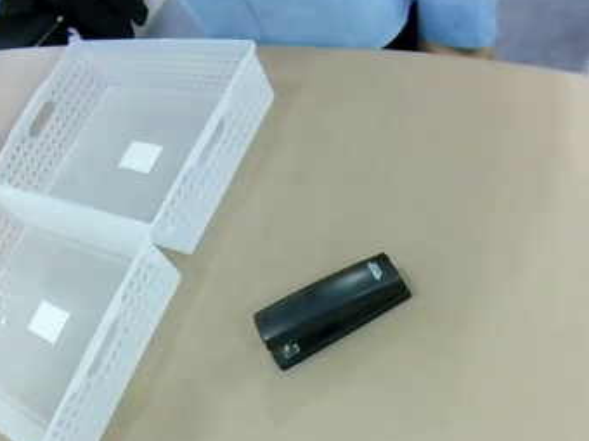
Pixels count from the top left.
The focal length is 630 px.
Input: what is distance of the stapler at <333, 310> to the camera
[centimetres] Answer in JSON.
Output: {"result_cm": 45.6}
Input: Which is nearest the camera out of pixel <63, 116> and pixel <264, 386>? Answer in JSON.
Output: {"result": "pixel <264, 386>"}
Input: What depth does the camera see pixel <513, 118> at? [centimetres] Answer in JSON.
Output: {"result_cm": 52.3}
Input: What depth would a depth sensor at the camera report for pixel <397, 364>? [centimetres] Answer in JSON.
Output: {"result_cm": 45.8}
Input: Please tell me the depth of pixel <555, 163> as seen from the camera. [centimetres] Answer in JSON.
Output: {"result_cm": 48.8}
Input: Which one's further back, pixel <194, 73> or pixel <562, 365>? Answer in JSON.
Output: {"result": "pixel <194, 73>"}
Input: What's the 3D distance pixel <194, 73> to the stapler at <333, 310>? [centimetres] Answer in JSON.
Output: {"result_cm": 34.0}
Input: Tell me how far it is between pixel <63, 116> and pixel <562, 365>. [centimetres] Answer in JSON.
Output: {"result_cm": 62.1}
